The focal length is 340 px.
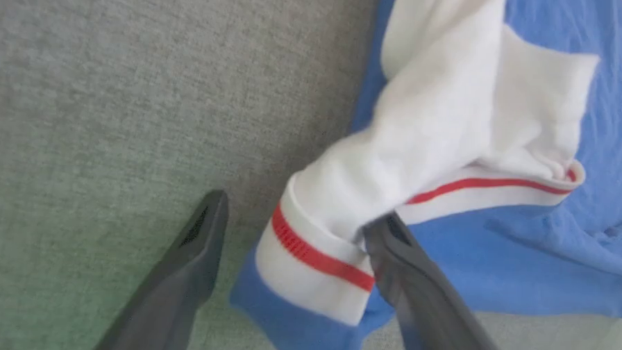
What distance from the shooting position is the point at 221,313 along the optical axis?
0.352 ft

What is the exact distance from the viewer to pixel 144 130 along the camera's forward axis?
8.6 cm

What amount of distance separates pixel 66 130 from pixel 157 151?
22mm

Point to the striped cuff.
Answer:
(317,259)

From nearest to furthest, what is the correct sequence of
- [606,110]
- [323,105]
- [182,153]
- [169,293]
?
[169,293]
[182,153]
[323,105]
[606,110]

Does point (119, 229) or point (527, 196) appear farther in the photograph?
point (527, 196)

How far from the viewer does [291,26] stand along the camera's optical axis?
0.351 feet

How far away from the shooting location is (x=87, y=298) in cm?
8.3

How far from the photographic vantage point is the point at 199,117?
0.094 metres

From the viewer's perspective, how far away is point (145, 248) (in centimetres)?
8.9

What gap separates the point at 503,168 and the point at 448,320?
0.073 m

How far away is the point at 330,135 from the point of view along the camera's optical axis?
0.119 metres

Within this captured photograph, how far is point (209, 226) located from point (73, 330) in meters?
0.046

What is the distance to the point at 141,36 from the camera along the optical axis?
84 millimetres

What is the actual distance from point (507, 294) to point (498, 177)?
0.098 m

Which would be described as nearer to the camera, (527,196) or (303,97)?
(303,97)

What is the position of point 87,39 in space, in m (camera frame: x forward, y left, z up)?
(0.077, 0.054, 0.033)

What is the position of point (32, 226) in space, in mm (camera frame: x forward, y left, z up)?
(75, 67, -12)
